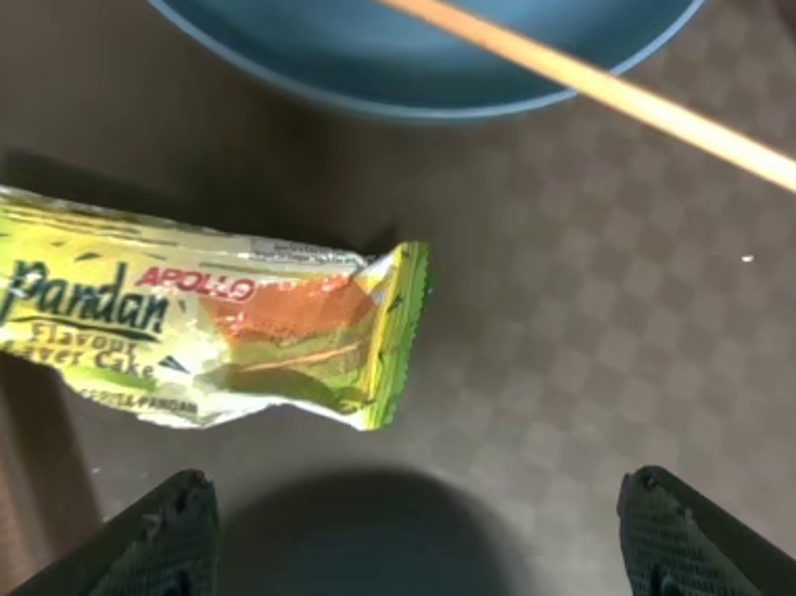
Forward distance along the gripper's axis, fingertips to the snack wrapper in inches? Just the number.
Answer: 3.9
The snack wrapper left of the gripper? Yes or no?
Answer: Yes.
